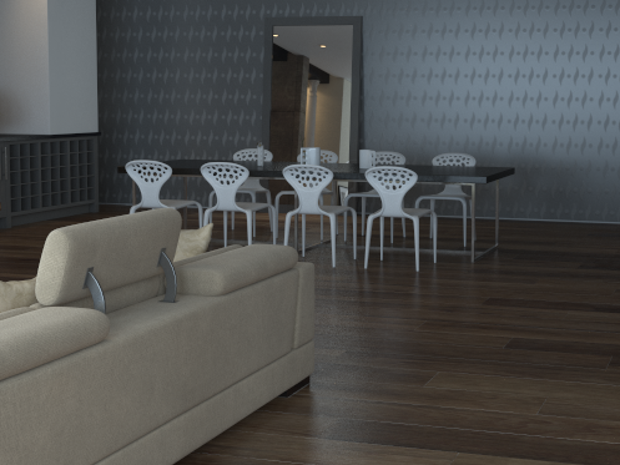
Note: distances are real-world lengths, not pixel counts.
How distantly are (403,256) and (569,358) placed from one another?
12.5 feet

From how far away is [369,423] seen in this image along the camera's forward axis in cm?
474

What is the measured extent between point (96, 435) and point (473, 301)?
422 cm

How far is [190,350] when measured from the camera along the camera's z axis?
419cm

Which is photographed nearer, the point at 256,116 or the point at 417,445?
the point at 417,445

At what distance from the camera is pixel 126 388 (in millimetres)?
3781

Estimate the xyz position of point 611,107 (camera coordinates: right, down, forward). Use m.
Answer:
(3.27, -1.35, 11.73)

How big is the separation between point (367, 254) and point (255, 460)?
4669mm

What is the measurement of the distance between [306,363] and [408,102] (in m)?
7.66

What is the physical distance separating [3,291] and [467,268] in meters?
5.56

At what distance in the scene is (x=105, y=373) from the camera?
3655 mm

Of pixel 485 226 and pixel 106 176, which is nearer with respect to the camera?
pixel 485 226

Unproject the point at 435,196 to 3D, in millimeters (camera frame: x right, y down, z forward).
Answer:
(1168, -335, 10194)

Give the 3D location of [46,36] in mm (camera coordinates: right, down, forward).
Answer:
(-2797, -2099, 12082)

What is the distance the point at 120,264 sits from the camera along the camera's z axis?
13.3ft

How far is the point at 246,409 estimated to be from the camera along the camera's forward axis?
4.68 meters

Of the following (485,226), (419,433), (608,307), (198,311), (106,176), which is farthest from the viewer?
(106,176)

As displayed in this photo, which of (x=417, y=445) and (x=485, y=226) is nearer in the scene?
(x=417, y=445)

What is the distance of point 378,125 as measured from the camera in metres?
12.7

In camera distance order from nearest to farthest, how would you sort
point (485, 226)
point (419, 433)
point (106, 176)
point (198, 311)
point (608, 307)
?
point (198, 311)
point (419, 433)
point (608, 307)
point (485, 226)
point (106, 176)

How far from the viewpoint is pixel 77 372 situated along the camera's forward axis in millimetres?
3511

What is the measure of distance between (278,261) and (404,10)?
8.06 m

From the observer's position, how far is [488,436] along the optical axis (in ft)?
14.8
